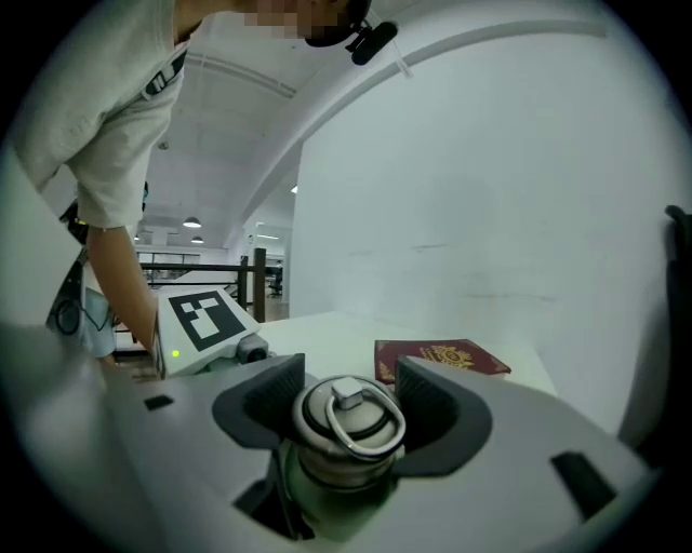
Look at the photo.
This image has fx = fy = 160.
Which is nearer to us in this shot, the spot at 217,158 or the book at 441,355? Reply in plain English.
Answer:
Between the spot at 217,158 and the book at 441,355, the lens is nearest to the book at 441,355.
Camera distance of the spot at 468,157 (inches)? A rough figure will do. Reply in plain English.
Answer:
The spot at 468,157 appears at a camera distance of 16 inches.
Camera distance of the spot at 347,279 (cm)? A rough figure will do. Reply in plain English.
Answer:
Relative to the camera, the spot at 347,279 sits at a depth of 79 centimeters.
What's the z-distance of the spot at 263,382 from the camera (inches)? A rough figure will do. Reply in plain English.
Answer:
Seen from the camera, the spot at 263,382 lies at a depth of 3 inches.
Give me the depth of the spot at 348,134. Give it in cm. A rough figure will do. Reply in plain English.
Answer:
The z-distance from the camera to the spot at 348,134 is 82 centimeters.
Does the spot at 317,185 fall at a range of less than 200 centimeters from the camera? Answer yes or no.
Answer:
yes
